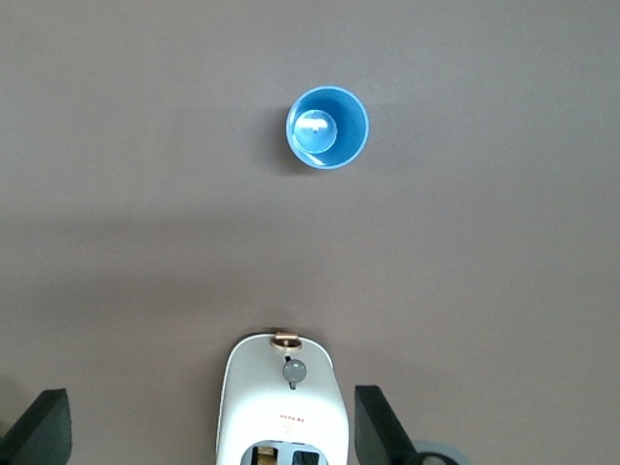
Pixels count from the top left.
[request] Lateral offset, tool tip to the toaster? A rough figure will do.
[reply] 2 inches right.
[request] How far should the end effector advance along its axis to be level with the toaster? A rough figure will do.
[reply] Approximately 11 inches.
